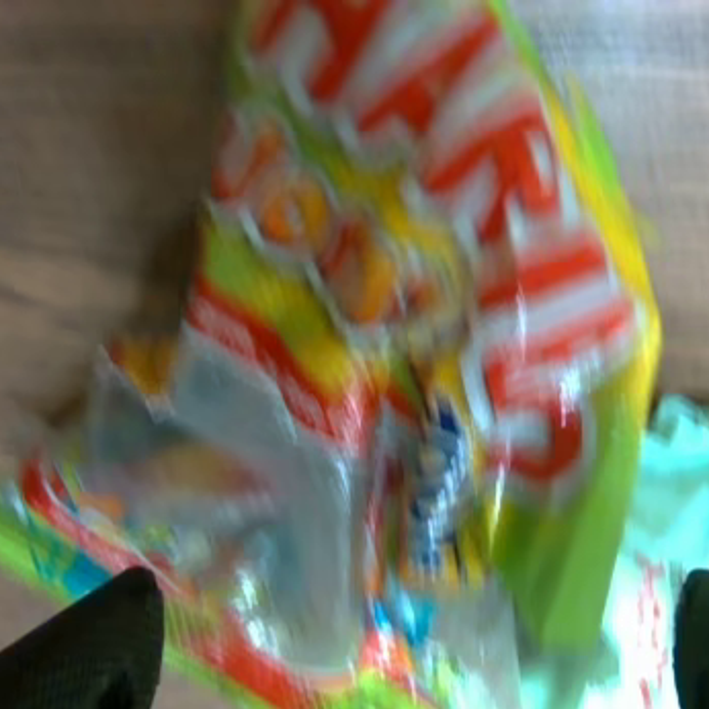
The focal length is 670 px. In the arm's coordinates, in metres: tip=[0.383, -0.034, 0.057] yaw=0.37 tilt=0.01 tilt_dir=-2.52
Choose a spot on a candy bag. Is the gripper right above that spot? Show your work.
Candy bag: at (423, 294)
Going straight down, the gripper lands at: (405, 526)
Offset right in the image ≈ 0.002 m
Offset up in the image ≈ 0.041 m
Image right, in the arm's axes = (cos(yaw), sin(yaw)) = (cos(0.37), sin(0.37)) = (0.932, 0.362)
Image up, in the arm's axes = (-sin(yaw), cos(yaw)) = (-0.362, 0.932)
Move = offset right × image right + offset up × image up = 0.002 × (0.932, 0.362) + 0.041 × (-0.362, 0.932) = (-0.013, 0.039) m
Target = tip + move = (0.383, -0.034) + (-0.013, 0.039) = (0.370, 0.005) m
Length of the move = √((-0.013)² + 0.039²) = 0.041 m
Lined up (within 0.02 m)? 0.041 ≥ 0.02, so no
